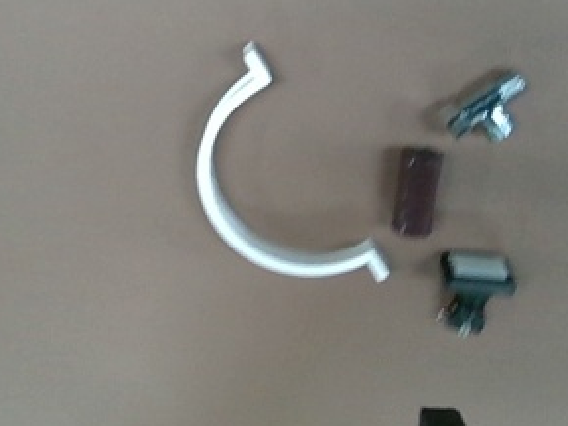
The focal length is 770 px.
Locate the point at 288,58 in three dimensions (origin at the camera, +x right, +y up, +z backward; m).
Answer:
(0.003, 0.110, -0.536)

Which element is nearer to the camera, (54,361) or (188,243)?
(188,243)

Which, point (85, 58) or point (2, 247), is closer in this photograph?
point (85, 58)

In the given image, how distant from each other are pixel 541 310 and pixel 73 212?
372 mm

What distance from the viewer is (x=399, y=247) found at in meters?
0.59

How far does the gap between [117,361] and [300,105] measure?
0.875 feet

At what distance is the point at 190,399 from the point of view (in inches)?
25.66

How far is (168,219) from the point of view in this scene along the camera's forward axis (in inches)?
23.10

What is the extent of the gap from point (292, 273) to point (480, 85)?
7.62 inches

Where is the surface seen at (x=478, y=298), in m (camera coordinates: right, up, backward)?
(0.145, -0.064, -0.589)

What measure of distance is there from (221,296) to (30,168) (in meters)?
0.18

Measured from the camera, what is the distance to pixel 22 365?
2.104ft

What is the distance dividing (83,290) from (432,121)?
303 millimetres

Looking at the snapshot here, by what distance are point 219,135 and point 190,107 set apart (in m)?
0.03

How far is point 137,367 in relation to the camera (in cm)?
64.0

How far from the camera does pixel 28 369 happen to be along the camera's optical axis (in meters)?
0.64

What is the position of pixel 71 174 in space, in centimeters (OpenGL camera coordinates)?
(-16.1, 3.0, -57.2)

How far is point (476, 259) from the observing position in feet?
1.92

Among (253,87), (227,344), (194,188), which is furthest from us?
(227,344)

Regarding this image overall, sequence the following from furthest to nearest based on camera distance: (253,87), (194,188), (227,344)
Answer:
(227,344) → (194,188) → (253,87)

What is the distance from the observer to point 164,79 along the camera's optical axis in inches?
21.37

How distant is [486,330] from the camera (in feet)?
2.04

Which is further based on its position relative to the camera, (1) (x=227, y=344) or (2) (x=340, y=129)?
(1) (x=227, y=344)
